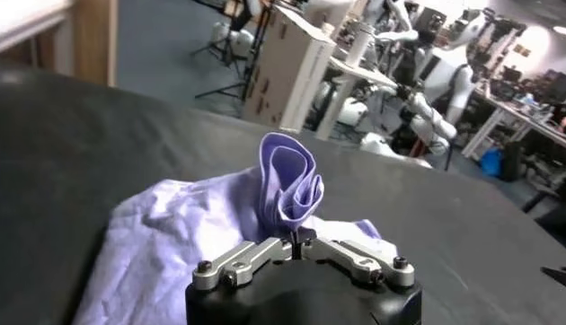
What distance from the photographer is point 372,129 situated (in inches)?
125.67

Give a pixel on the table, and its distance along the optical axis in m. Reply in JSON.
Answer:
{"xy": [66, 140], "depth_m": 0.359}

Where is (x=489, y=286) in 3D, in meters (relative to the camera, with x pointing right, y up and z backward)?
(0.309, -0.186, -0.440)

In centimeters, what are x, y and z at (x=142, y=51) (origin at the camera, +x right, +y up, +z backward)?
(-130.4, 102.7, -271.7)

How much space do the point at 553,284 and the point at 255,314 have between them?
2.073 feet

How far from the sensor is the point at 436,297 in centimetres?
38.1

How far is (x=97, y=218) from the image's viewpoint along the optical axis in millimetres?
291

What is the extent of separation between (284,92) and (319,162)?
891 mm

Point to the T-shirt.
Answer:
(286, 181)

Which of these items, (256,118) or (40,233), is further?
(256,118)

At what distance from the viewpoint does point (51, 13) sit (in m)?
0.72

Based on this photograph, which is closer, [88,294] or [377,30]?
[88,294]

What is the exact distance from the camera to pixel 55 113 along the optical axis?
0.39 meters

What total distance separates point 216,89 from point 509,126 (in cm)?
336.4

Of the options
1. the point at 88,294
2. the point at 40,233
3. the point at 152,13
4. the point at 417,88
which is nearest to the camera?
the point at 88,294

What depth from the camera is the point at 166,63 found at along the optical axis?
270.5 centimetres

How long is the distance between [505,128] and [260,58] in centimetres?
322.5

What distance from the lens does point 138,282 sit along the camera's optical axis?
0.25 meters

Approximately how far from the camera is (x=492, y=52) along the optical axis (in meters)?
2.11
